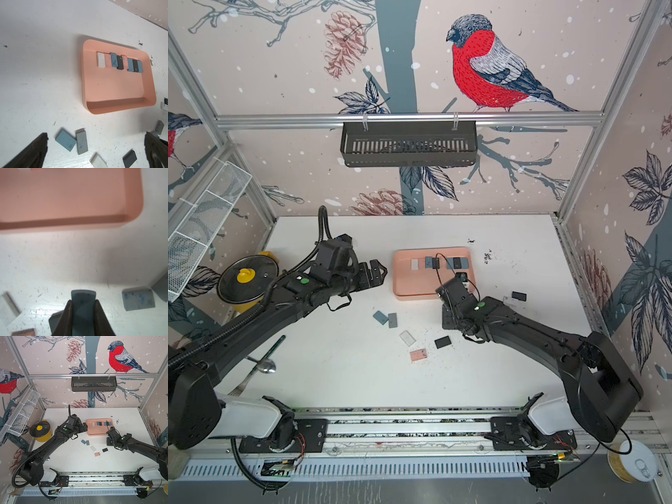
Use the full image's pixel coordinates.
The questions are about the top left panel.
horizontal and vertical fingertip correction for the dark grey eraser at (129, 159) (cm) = right: 10.2; down: 23.8
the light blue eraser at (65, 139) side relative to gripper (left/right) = left
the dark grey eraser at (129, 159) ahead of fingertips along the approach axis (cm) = 10.2
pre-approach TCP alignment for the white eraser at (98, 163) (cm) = right: 0.9; down: 19.8
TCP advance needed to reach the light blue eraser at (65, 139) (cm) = 8.3
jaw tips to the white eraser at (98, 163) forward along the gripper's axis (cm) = 7.4
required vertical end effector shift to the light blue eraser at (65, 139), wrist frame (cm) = down: 12.6
